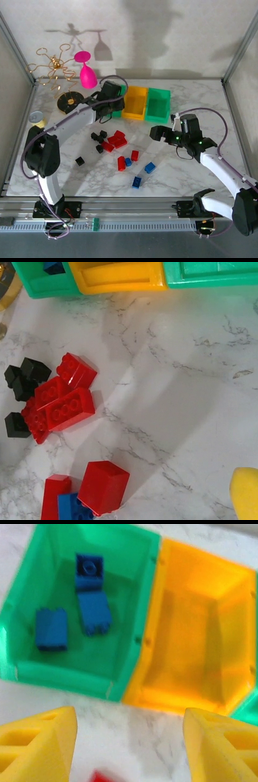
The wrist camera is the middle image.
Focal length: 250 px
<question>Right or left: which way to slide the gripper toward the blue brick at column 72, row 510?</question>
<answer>left</answer>
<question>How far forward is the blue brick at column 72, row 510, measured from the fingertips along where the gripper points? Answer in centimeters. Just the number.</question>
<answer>10.1</answer>
